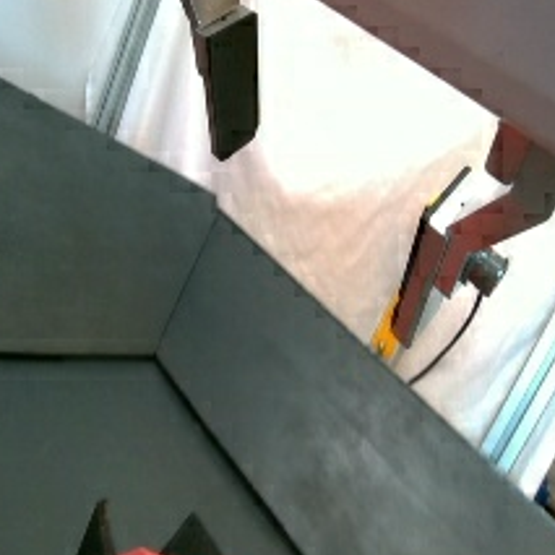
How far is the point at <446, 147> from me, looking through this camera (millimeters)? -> The depth at the point at <446, 147> is 589 mm.
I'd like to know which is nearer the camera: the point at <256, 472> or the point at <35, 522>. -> Of the point at <35, 522> and the point at <256, 472>, the one nearer the lens is the point at <35, 522>.
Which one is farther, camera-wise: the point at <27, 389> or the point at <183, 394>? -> In this photo, of the point at <27, 389> and the point at <183, 394>, the more distant one is the point at <183, 394>.
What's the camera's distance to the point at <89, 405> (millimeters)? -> The point at <89, 405> sits 402 mm from the camera.
